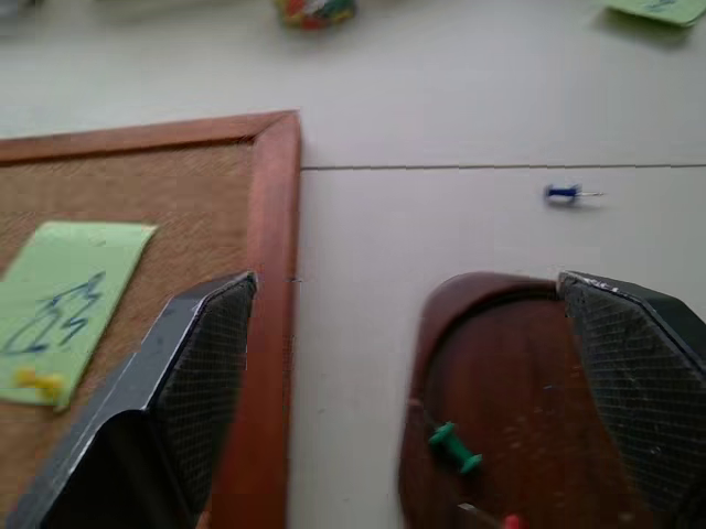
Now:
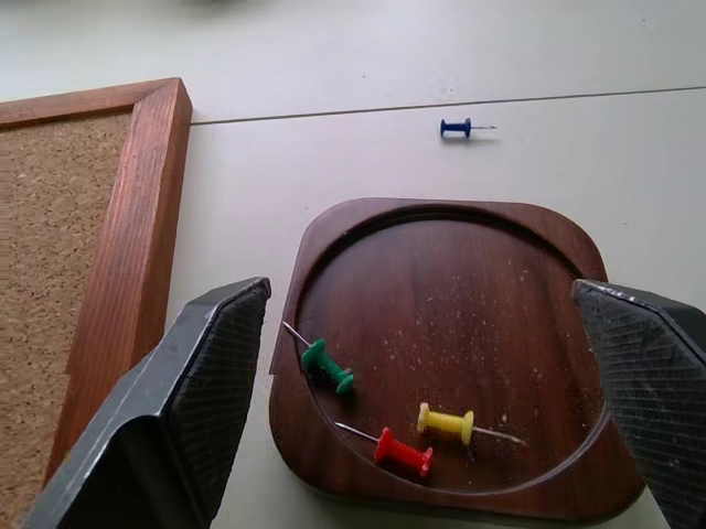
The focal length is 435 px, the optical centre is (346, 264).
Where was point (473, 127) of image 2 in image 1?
[580, 193]
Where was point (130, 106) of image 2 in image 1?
[252, 137]
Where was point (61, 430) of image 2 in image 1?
hidden
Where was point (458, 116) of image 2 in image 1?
[562, 178]
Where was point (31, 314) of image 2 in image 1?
hidden
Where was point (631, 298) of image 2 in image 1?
on the gripper
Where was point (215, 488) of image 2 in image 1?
on the gripper
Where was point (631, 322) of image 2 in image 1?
on the gripper
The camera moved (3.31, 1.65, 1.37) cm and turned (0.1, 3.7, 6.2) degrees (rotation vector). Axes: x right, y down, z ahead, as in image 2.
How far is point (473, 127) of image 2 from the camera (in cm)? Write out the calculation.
Same point in image 1: (580, 193)
Lens distortion: small
Corrected for the turn = (580, 193) rotated by (-0.1, -3.7, -6.2) degrees = (536, 173)
Parallax in x = 536 - 473 = 63 px
Pixels from centre = 536 - 346 = 190 px
Depth = (focal length × move right - pixels from centre × move ahead) / parallax = (435 × 3.31 - 190 × 1.37) / 63 = (1439.85 - 260.3) / 63 = 1179.55 / 63 = 18.7 cm
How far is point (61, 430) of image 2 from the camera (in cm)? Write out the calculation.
Same point in image 1: hidden, so can't triangulate
Depth by eye ≈ 11.2 cm
